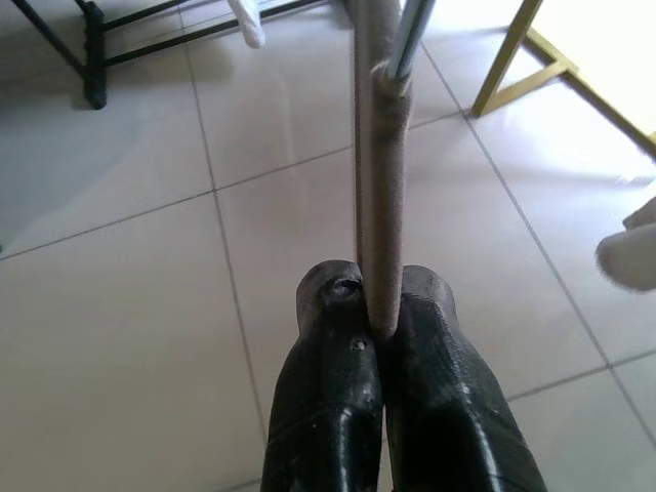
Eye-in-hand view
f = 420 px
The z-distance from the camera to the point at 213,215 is 83.3 cm.
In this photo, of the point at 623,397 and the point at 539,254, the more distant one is the point at 539,254.
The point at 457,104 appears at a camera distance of 86.1 cm.
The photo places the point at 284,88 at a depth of 93.2 cm.
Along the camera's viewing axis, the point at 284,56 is 97.2 cm out.
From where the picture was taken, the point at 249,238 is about 80.6 cm away.
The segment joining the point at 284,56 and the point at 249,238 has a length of 46.6 cm.
